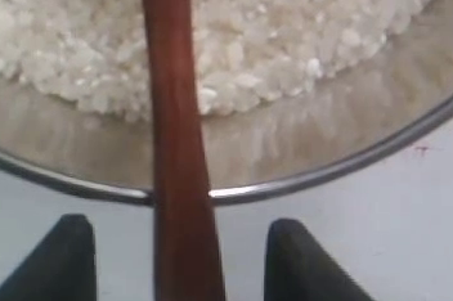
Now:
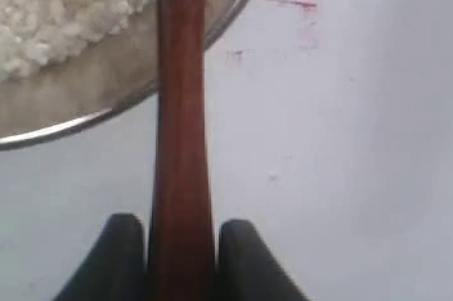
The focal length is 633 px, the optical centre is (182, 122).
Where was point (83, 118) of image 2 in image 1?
[235, 188]
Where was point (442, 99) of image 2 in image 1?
out of view
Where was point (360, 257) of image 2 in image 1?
out of view
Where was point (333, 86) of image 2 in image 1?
out of view
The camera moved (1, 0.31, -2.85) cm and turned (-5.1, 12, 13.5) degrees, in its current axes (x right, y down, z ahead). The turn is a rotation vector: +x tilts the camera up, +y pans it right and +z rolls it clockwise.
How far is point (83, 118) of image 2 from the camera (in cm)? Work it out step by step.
In image 1: (235, 188)
Lens distortion: small
Without the rotation = (235, 188) rotated by (5.1, -12, -13.5) degrees = (110, 133)
Shift in x = 110 - 83 = 27 px
Pixels from centre = 110 - 182 = -72 px
Depth = (focal length * move right - pixels from centre * move ahead) / shift = (633 * 1 - (-72) * (-2.85)) / 27 = (633 - 205.2) / 27 = 427.8 / 27 = 15.8 cm
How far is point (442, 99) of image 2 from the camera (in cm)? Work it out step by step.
In image 1: out of view, so can't triangulate
Estimated depth ~ 31.5 cm
